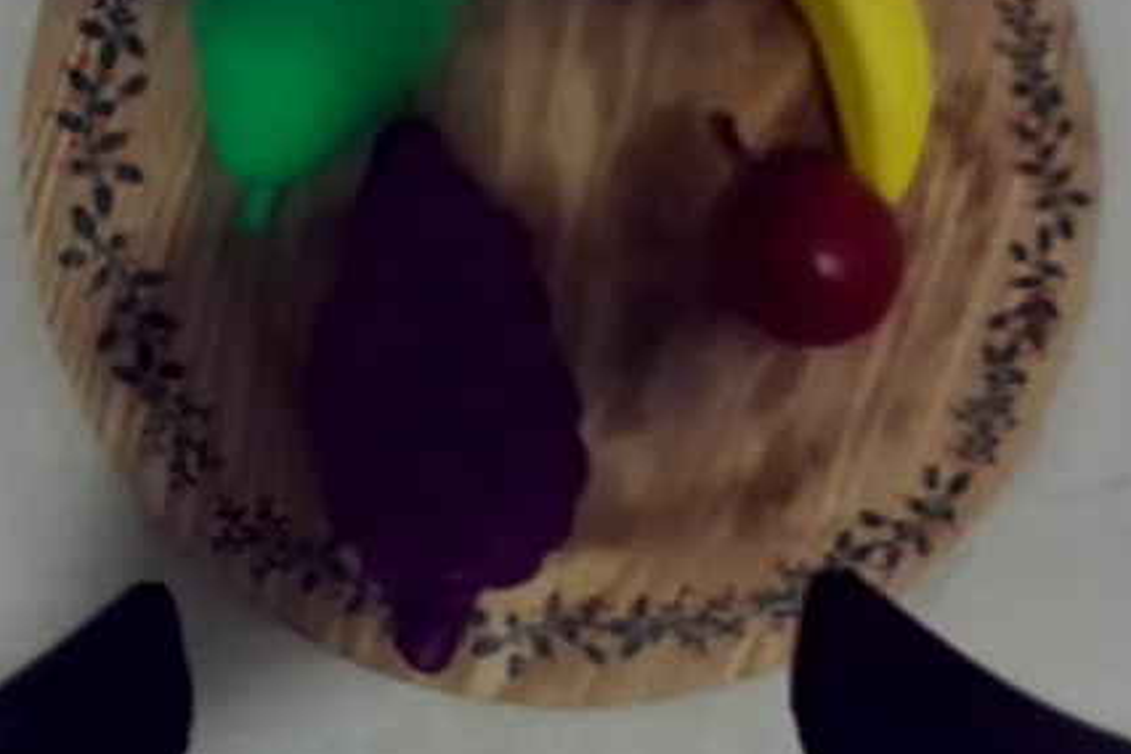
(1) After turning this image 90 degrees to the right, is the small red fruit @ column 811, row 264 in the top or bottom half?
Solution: Bottom
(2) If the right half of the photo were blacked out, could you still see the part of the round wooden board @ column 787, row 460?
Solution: No
